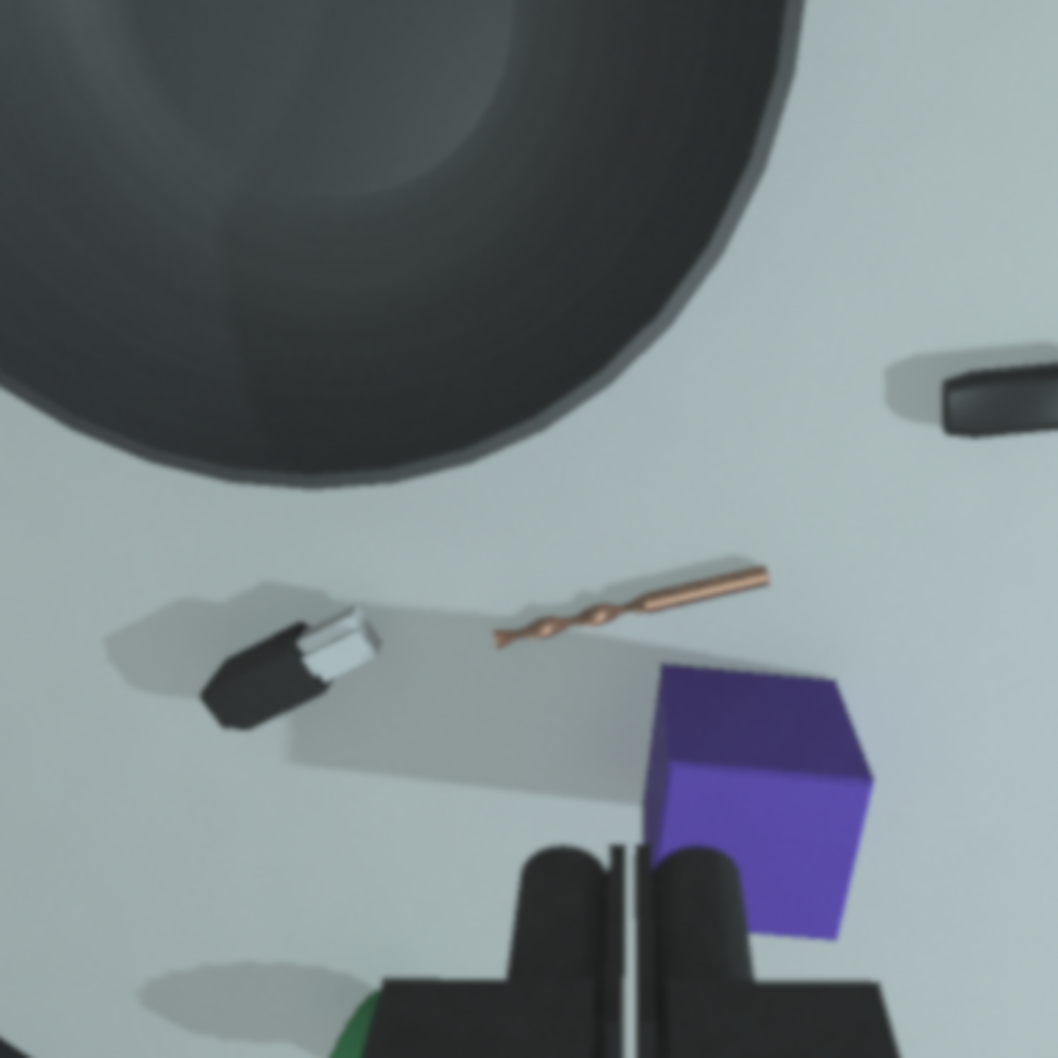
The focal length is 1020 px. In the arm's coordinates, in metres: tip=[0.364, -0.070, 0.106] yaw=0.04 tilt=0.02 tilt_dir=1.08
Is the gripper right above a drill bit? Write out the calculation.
Drill bit: pixel (641, 605)
Spot straight below the gripper: (625, 550)
Offset right in the image ≈ 0.004 m
Offset up in the image ≈ -0.013 m
Image right, in the arm's axes = (cos(yaw), sin(yaw)) = (cos(0.04), sin(0.04)) = (0.999, 0.040)
Image up, in the arm's axes = (-sin(yaw), cos(yaw)) = (-0.040, 0.999)
Move = offset right * image right + offset up * image up = 0.004 * (0.999, 0.040) + (-0.013) * (-0.040, 0.999) = (0.005, -0.013) m
Goal = tip + move = (0.364, -0.070) + (0.005, -0.013) = (0.369, -0.083) m
Distance to move = sqrt(0.005^2 + (-0.013)^2) = 0.014 m
Lined up (within 0.02 m)? 0.014 < 0.02, so yes
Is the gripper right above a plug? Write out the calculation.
Plug: pixel (287, 669)
Spot straight below the gripper: (625, 550)
Offset right in the image ≈ -0.078 m
Offset up in the image ≈ -0.024 m
Image right, in the arm's axes = (cos(yaw), sin(yaw)) = (cos(0.04), sin(0.04)) = (0.999, 0.040)
Image up, in the arm's axes = (-sin(yaw), cos(yaw)) = (-0.040, 0.999)
Move = offset right * image right + offset up * image up = -0.078 * (0.999, 0.040) + (-0.024) * (-0.040, 0.999) = (-0.077, -0.027) m
Goal = tip + move = (0.364, -0.070) + (-0.077, -0.027) = (0.287, -0.097) m
Distance to move = sqrt((-0.077)^2 + (-0.027)^2) = 0.082 m
Lined up (within 0.02 m)? 0.082 >= 0.02, so no
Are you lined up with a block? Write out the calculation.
Block: pixel (762, 790)
Spot straight below the gripper: (625, 550)
Offset right in the image ≈ 0.029 m
Offset up in the image ≈ -0.036 m
Image right, in the arm's axes = (cos(yaw), sin(yaw)) = (cos(0.04), sin(0.04)) = (0.999, 0.040)
Image up, in the arm's axes = (-sin(yaw), cos(yaw)) = (-0.040, 0.999)
Move = offset right * image right + offset up * image up = 0.029 * (0.999, 0.040) + (-0.036) * (-0.040, 0.999) = (0.030, -0.035) m
Goal = tip + move = (0.364, -0.070) + (0.030, -0.035) = (0.394, -0.105) m
Distance to move = sqrt(0.030^2 + (-0.035)^2) = 0.046 m
Lined up (within 0.02 m)? 0.046 >= 0.02, so no
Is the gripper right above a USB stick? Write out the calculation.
USB stick: pixel (1045, 397)
Spot straight below the gripper: (625, 550)
Offset right in the image ≈ 0.091 m
Offset up in the image ≈ 0.038 m
Image right, in the arm's axes = (cos(yaw), sin(yaw)) = (cos(0.04), sin(0.04)) = (0.999, 0.040)
Image up, in the arm's axes = (-sin(yaw), cos(yaw)) = (-0.040, 0.999)
Move = offset right * image right + offset up * image up = 0.091 * (0.999, 0.040) + 0.038 * (-0.040, 0.999) = (0.089, 0.042) m
Goal = tip + move = (0.364, -0.070) + (0.089, 0.042) = (0.453, -0.028) m
Distance to move = sqrt(0.089^2 + 0.042^2) = 0.098 m
Lined up (within 0.02 m)? 0.098 >= 0.02, so no
